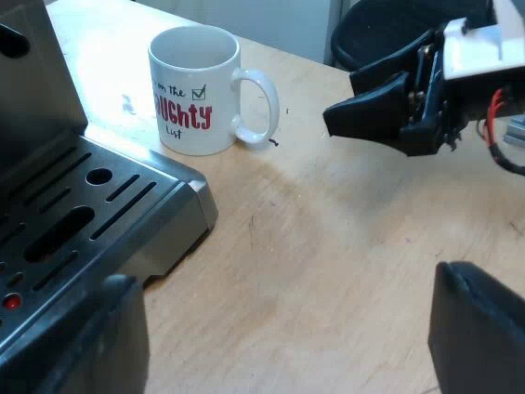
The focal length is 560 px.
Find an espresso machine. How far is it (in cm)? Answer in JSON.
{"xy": [81, 215], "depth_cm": 39.8}
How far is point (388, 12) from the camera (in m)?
1.236
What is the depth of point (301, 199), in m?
0.495
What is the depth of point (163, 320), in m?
0.398
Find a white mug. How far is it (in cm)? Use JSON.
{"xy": [196, 72], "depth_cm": 46.9}
